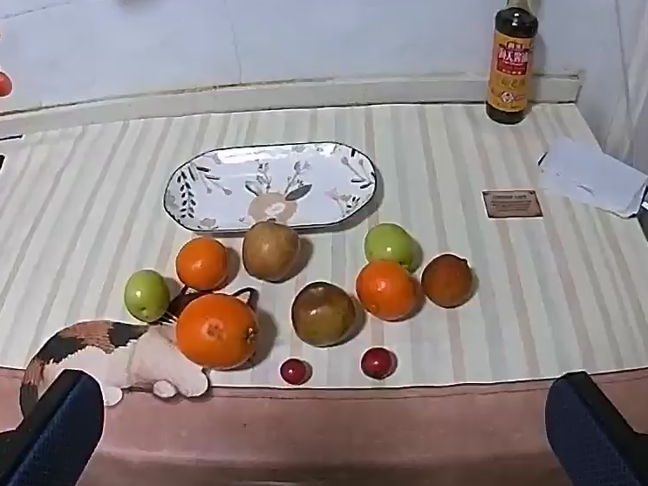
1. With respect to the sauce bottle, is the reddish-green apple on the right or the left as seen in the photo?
left
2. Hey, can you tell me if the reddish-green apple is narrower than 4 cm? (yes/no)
No.
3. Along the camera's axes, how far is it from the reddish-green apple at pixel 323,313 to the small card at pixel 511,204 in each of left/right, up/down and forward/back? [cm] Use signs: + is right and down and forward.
(24.2, -11.1, 14.3)
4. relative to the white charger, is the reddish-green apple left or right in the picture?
left
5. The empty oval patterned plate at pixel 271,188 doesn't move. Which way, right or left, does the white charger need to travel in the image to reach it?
left
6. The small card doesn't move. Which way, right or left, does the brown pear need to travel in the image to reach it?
right
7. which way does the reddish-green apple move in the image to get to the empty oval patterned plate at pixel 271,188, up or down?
up
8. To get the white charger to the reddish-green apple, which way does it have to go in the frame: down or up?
down
